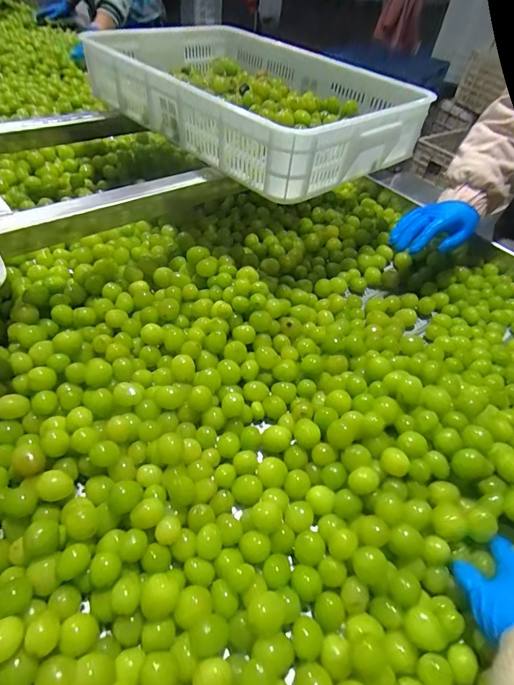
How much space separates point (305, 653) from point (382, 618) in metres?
0.082

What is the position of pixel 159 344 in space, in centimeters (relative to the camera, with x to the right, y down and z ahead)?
(-14.1, 0.3, 57.3)

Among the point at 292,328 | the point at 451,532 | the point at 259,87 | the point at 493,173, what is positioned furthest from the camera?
the point at 259,87

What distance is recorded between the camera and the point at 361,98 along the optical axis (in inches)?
33.20

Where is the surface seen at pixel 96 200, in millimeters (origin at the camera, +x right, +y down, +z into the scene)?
(-228, -201, 561)

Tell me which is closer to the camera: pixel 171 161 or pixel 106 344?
pixel 106 344

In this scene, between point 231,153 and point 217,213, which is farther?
point 217,213

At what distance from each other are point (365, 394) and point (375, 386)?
2.2 cm

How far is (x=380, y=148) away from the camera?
2.184 ft

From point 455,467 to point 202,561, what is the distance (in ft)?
0.952

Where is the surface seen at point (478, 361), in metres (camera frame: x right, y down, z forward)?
(0.347, 0.030, 0.620)

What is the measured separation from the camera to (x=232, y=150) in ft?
2.048

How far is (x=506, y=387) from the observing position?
0.595 meters

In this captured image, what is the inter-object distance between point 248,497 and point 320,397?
172 millimetres

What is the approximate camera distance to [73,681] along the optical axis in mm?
315

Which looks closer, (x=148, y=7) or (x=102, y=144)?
(x=102, y=144)

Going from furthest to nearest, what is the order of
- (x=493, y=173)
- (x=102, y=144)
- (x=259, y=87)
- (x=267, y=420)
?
(x=102, y=144)
(x=259, y=87)
(x=493, y=173)
(x=267, y=420)

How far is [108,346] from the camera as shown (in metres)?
0.549

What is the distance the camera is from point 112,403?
49.5 centimetres

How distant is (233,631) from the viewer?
348 mm

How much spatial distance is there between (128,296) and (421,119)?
2.012ft

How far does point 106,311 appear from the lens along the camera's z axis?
577 mm

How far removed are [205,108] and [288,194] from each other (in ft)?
0.624
